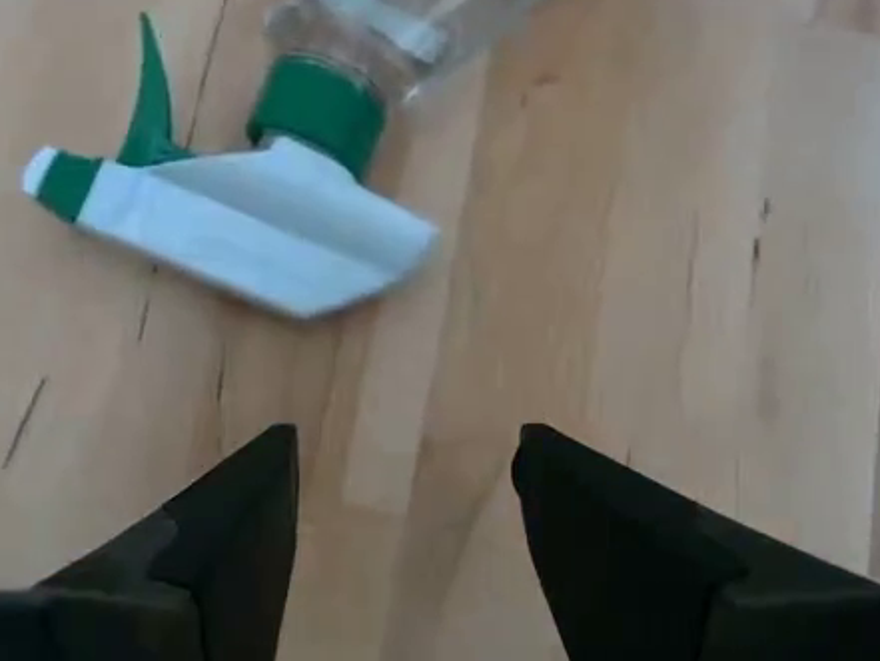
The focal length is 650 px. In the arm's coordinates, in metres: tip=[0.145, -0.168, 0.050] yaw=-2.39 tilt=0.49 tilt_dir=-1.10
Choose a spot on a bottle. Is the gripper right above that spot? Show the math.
Bottle: pixel (264, 220)
Spot straight below the gripper: (360, 439)
Error right in the picture ≈ -0.027 m
Error up in the picture ≈ 0.056 m
Picture right, in the arm's axes = (cos(yaw), sin(yaw)) = (cos(-2.39), sin(-2.39)) = (-0.731, -0.683)
Picture up, in the arm's axes = (-sin(yaw), cos(yaw)) = (0.683, -0.731)
Move = error right * picture right + error up * picture up = -0.027 * (-0.731, -0.683) + 0.056 * (0.683, -0.731) = (0.058, -0.022) m
Goal = tip + move = (0.145, -0.168) + (0.058, -0.022) = (0.203, -0.190) m
Length of the move = sqrt(0.058^2 + (-0.022)^2) = 0.062 m
Lined up (within 0.02 m)? 0.062 >= 0.02, so no
